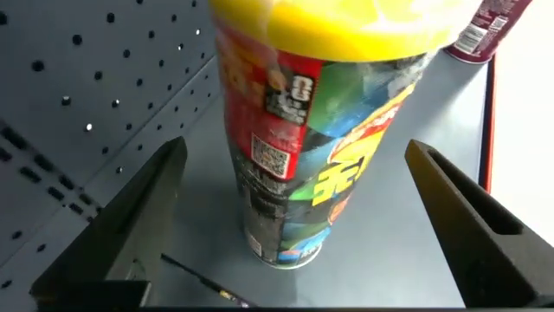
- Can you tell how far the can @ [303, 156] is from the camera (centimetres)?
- roughly 9.9 centimetres
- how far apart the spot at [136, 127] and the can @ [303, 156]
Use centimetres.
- roughly 18.5 centimetres
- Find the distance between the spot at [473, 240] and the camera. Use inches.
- roughly 3.3 inches
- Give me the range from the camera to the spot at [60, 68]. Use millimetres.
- roughly 163 millimetres
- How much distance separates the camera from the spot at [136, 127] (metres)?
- roughly 0.234 metres
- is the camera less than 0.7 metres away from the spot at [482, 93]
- yes
